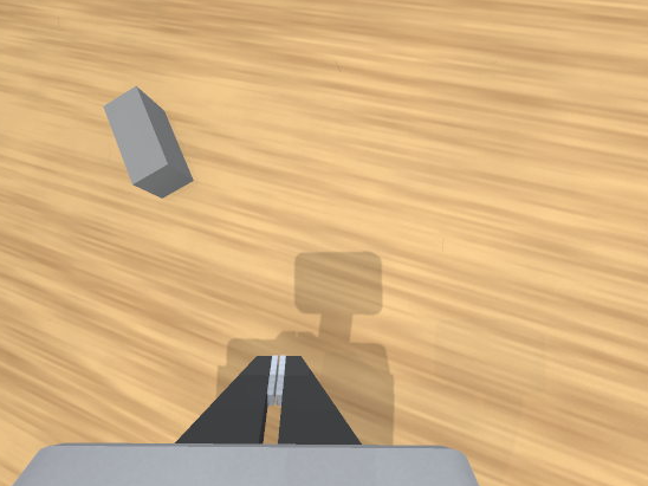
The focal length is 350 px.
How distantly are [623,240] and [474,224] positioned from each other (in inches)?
2.56

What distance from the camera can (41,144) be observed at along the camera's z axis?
23.6 centimetres

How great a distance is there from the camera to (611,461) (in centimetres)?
15.8

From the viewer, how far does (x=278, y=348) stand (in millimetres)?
188

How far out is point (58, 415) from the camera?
0.201m

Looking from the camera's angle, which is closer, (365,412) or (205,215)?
(365,412)

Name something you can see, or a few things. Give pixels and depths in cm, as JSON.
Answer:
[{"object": "block", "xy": [147, 143], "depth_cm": 19.0}]

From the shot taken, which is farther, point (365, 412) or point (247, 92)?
point (247, 92)

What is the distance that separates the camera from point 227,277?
0.199 meters

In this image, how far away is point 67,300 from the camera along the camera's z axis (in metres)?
0.213

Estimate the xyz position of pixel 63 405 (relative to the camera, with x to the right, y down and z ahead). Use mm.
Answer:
(-160, 99, 202)

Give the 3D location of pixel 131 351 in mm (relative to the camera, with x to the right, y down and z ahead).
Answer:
(-116, 65, 201)

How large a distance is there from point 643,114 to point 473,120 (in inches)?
3.01

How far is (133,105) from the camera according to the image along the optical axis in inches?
7.70

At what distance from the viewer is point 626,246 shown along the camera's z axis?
17.1 centimetres

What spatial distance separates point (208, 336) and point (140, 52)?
0.197 meters

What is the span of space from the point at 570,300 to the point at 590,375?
3.4 cm
